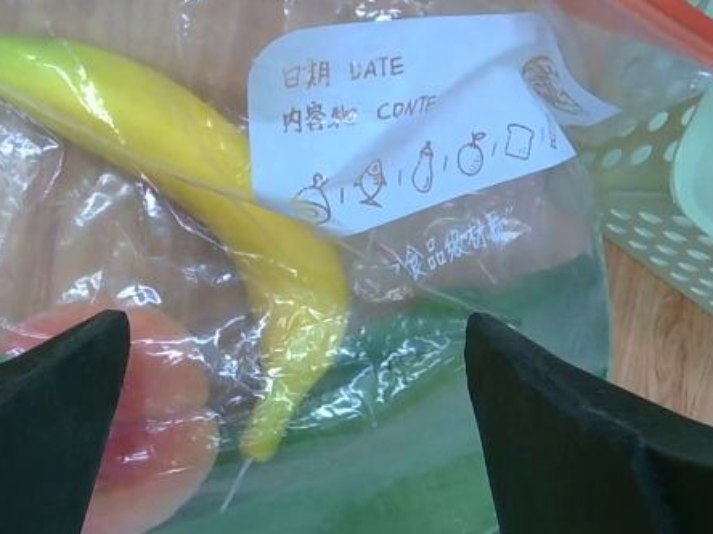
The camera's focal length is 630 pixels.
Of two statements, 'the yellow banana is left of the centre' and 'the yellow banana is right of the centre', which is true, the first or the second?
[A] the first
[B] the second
[A]
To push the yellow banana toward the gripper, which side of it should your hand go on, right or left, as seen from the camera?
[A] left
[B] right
[A]
